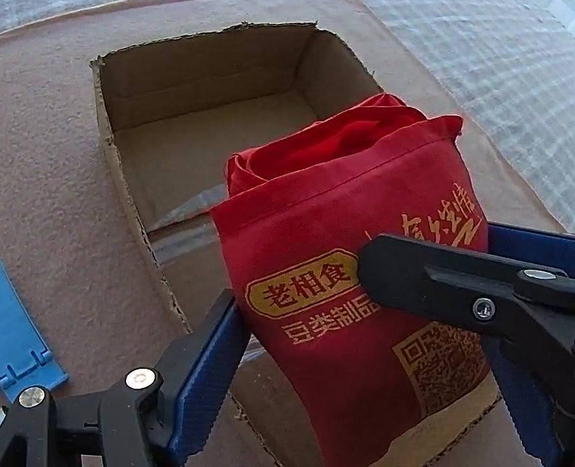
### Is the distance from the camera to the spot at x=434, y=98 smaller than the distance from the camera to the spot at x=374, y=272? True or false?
false

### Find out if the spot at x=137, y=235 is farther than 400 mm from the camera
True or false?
false

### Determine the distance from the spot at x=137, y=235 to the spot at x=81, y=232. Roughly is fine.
72 mm

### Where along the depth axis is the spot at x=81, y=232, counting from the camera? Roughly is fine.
217 mm

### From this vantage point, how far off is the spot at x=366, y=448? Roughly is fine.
116 mm

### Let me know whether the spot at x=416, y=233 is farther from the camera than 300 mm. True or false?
false

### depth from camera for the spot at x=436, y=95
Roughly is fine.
372 mm

